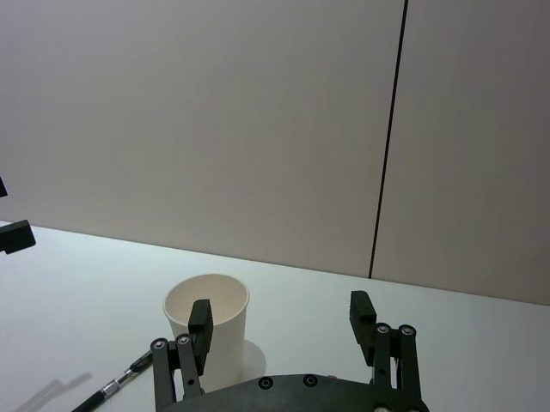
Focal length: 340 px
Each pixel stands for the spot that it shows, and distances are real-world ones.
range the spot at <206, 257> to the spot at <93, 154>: 10 in
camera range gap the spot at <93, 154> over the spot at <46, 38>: 3 in
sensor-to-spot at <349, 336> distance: 19 in
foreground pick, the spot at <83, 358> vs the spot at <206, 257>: the spot at <83, 358>
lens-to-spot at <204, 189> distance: 22 in
